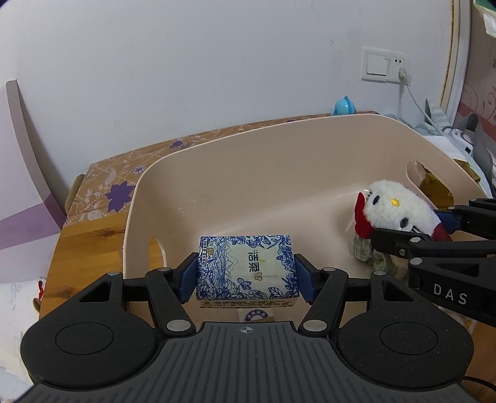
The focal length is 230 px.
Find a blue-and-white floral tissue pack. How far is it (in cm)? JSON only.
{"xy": [248, 270], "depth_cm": 13.4}
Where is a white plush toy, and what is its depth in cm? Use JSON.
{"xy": [400, 208], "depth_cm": 14.0}
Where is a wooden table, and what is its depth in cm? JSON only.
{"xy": [87, 251], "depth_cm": 28.0}
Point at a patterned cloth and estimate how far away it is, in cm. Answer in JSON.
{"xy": [108, 186], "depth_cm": 38.5}
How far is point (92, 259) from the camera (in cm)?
26.9
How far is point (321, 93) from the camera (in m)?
0.473
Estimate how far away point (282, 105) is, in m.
0.479
